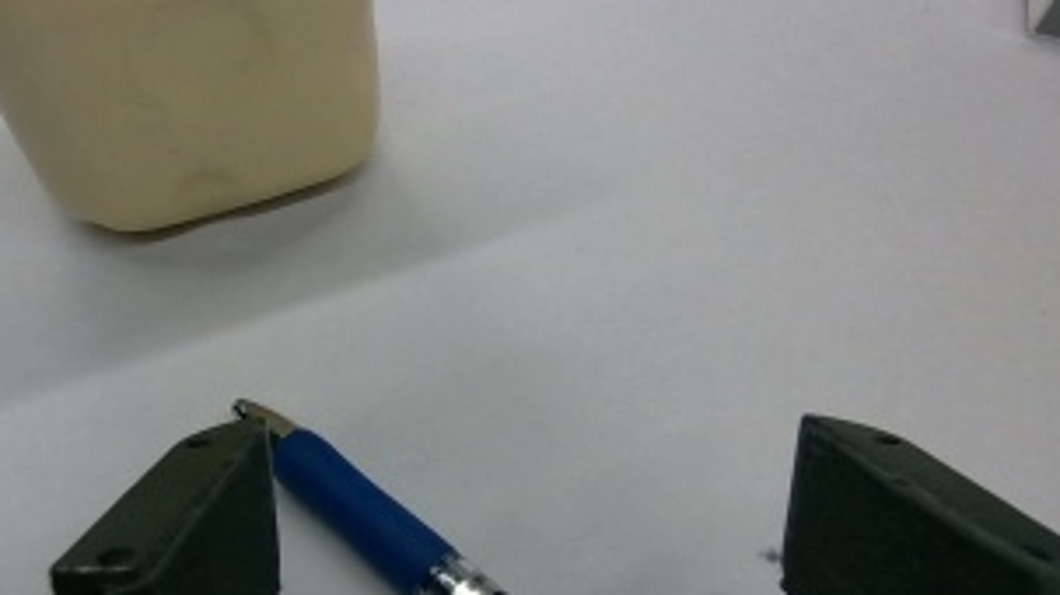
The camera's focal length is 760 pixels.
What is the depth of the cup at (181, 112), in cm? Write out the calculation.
Physical size ≈ 8.0 cm
Opposite edges: (1, 112), (376, 112)
Apparent size = 376 - 1 = 375 px
Distance from the camera = focal length · physical size / apparent size = 760 · 8.0 / 375 = 16.2 cm
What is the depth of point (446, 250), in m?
0.188
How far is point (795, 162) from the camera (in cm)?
21.4
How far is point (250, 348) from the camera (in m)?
0.167
